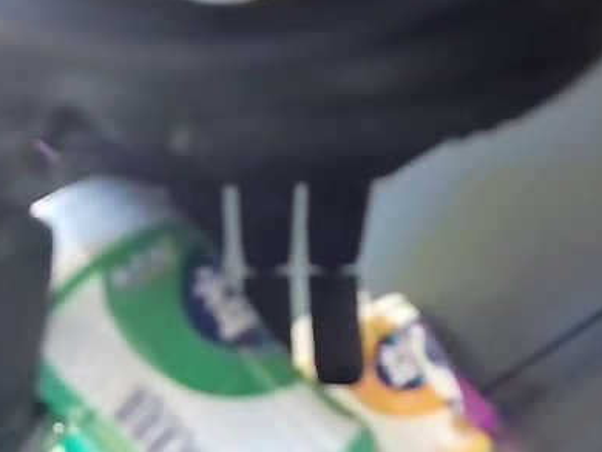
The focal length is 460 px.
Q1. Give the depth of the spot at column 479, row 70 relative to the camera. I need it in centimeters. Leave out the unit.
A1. 6.3

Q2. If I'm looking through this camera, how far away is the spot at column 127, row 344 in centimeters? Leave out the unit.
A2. 7.3

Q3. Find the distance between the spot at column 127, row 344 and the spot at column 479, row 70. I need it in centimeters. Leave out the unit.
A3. 6.5

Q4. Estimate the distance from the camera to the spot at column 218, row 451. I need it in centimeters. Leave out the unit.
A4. 7.1

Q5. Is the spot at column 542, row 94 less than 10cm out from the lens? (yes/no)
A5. Yes.

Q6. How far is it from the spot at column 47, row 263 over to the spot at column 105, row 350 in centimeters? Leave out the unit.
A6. 1.8

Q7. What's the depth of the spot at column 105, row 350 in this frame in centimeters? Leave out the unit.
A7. 7.3

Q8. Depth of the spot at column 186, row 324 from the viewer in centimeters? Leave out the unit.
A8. 7.7

